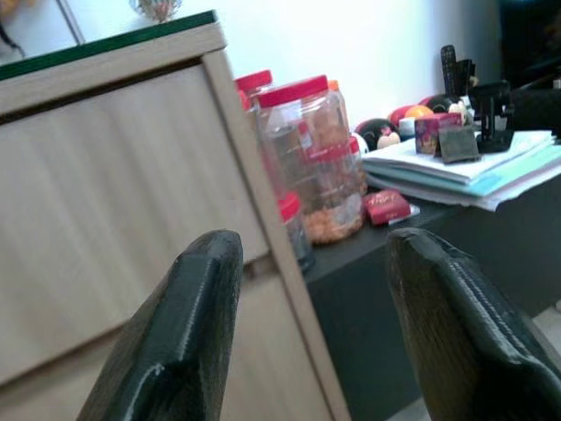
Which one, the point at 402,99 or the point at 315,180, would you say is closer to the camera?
the point at 315,180

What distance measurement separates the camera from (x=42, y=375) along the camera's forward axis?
0.823 ft

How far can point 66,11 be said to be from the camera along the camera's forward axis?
26.38 inches

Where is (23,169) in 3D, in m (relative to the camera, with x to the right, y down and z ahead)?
(-0.149, -0.024, 0.218)

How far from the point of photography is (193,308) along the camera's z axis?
63 mm

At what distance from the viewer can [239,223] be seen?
0.902ft

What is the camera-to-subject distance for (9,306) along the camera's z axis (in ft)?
0.76

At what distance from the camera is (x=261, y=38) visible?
82.0cm

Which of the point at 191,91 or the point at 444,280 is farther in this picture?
the point at 191,91

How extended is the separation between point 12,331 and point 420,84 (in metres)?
1.02

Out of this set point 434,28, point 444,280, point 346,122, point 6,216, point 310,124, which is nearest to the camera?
point 444,280

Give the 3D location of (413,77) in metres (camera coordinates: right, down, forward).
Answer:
(0.352, -0.352, 0.982)

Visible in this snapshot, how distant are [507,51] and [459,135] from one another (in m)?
0.47

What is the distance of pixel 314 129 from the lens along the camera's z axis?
0.58 meters

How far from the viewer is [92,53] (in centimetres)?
23.0

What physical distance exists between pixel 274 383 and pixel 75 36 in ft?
2.28

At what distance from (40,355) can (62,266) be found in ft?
0.20

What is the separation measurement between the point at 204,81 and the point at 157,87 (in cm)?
3.1

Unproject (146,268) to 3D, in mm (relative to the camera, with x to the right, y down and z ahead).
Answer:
(-92, 40, 257)

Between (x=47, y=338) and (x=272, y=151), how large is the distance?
16.16 inches

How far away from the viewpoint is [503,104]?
24.44 inches

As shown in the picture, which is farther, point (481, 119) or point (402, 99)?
point (402, 99)

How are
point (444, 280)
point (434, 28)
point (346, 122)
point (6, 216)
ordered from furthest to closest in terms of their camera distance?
point (434, 28)
point (346, 122)
point (6, 216)
point (444, 280)
